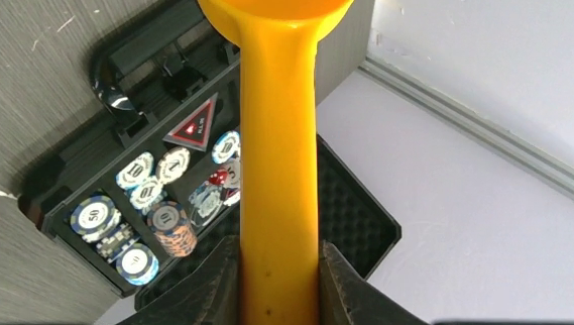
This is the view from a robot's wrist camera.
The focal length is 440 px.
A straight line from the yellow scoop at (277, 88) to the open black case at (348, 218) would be 51.3 centimetres long.
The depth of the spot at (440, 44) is 70.6 centimetres.
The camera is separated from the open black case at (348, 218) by 62.5 centimetres.
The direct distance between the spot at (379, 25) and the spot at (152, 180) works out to 51.3 centimetres.
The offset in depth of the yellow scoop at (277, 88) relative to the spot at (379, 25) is -63.1 centimetres.
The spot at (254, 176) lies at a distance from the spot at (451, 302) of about 6.3 centimetres.
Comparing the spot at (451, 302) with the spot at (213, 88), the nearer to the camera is the spot at (451, 302).
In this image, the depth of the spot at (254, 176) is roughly 12.4 centimetres.
